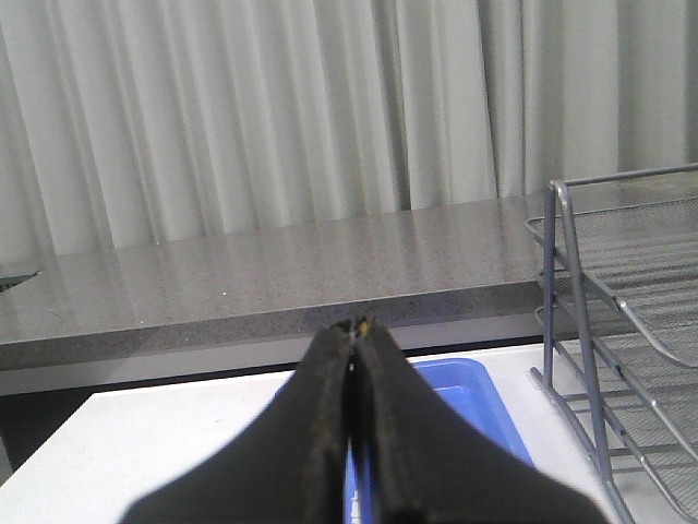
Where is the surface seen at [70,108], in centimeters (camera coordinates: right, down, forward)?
(-69.4, -32.0, 133.9)

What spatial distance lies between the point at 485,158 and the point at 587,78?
287 mm

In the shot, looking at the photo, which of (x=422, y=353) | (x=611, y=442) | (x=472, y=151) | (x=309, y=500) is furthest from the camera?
(x=472, y=151)

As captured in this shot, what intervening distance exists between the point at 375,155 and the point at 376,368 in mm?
1216

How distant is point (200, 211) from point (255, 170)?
18.4cm

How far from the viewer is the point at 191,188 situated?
1.358 m

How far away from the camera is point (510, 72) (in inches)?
47.90

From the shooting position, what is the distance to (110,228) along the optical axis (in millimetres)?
1385

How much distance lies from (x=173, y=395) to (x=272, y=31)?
84.8 cm

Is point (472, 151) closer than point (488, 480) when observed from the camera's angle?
No

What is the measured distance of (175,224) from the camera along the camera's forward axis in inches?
53.42

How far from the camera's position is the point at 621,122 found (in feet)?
4.103

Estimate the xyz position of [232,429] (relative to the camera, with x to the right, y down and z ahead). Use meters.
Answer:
(-0.144, 0.235, 0.660)

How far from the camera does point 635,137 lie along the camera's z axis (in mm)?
1298

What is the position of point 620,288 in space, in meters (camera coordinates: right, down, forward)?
(0.267, 0.050, 0.533)

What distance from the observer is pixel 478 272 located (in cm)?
79.8

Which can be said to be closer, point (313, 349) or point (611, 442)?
point (313, 349)

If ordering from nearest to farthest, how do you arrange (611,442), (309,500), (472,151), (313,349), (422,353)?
(309,500) → (313,349) → (611,442) → (422,353) → (472,151)

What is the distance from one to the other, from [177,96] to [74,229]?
44.4 cm

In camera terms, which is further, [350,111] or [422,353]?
[350,111]

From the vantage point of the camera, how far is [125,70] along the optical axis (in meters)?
1.289

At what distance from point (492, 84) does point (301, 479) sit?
4.239 feet

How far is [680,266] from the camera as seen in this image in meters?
0.548
